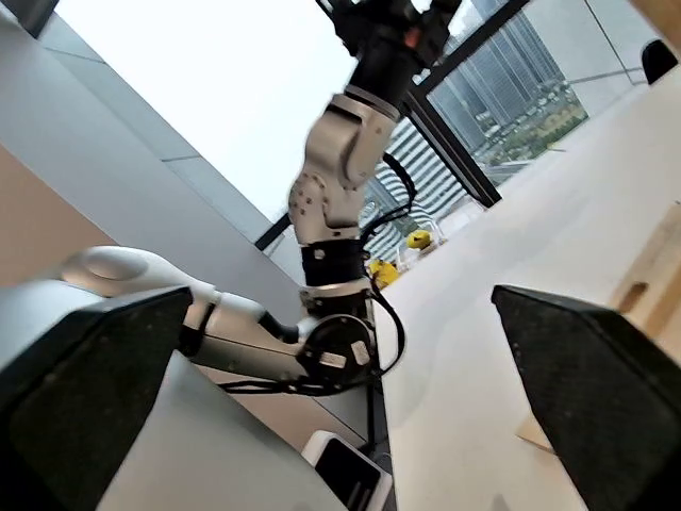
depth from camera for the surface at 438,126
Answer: ~1283mm
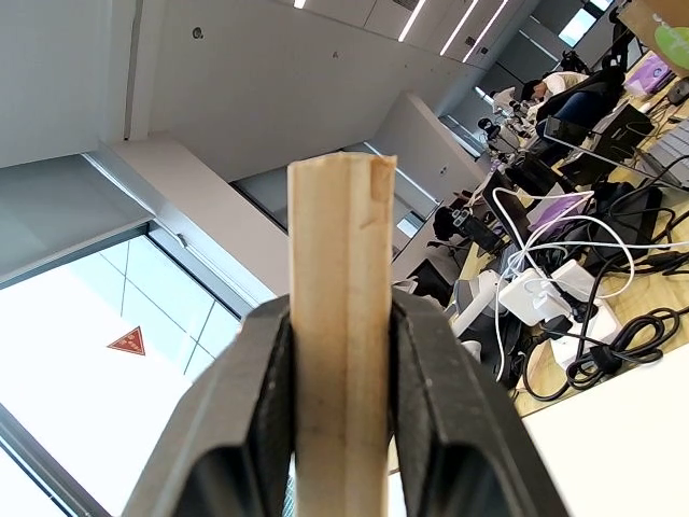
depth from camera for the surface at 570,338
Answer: ~475mm
